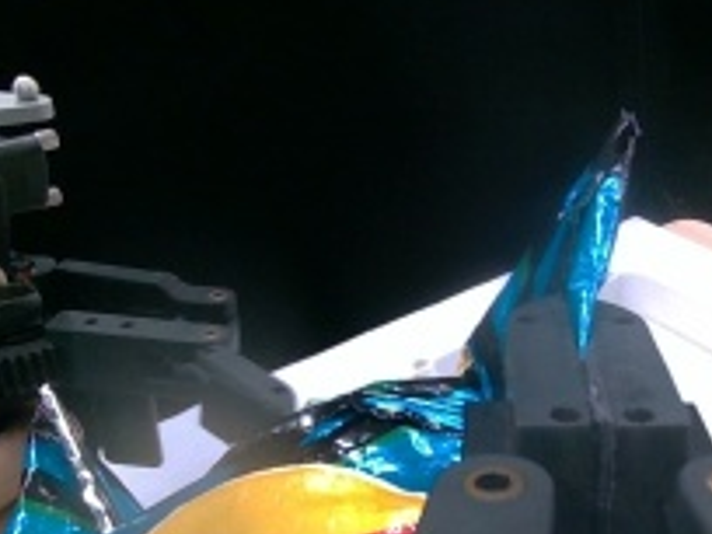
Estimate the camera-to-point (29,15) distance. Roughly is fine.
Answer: 104 cm.
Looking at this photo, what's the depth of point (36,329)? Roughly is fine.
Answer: 22 cm.
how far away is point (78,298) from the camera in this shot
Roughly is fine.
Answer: 24 cm.
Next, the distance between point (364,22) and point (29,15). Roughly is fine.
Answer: 44 cm.
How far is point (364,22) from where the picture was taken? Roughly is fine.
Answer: 118 cm.
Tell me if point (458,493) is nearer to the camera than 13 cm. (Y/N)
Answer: Y.
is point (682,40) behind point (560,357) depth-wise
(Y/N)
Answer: Y.
